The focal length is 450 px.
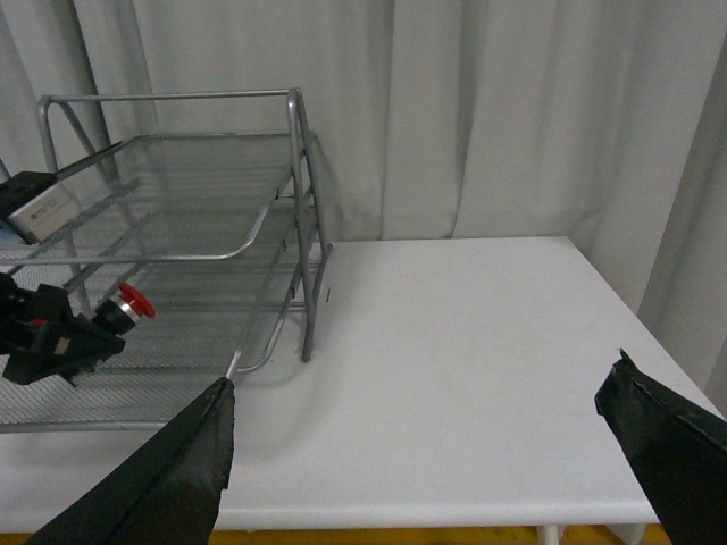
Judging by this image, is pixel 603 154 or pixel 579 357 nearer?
pixel 579 357

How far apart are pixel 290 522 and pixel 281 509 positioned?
0.040 feet

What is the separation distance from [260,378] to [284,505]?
0.502ft

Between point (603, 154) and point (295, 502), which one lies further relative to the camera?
point (603, 154)

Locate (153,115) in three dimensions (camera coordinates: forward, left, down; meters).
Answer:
(0.632, 0.296, -0.229)

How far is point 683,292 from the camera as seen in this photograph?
0.690 metres

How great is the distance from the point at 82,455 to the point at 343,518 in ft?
0.802

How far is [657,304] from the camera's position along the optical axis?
73.7 cm

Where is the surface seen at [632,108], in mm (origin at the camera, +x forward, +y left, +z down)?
(605, -362, -229)

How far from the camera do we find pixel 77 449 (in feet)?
1.343

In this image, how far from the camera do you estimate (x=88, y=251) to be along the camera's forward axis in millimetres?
488

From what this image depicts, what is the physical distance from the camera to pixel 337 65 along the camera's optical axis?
597 mm

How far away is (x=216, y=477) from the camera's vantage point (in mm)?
89

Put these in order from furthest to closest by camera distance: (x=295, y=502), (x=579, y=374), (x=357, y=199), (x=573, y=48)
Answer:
(x=357, y=199) → (x=573, y=48) → (x=579, y=374) → (x=295, y=502)

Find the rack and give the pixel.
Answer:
[172, 193]

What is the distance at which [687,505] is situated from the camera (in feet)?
0.255

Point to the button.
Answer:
(138,300)

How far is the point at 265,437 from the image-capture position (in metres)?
0.415

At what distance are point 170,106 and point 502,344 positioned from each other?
54.3 centimetres
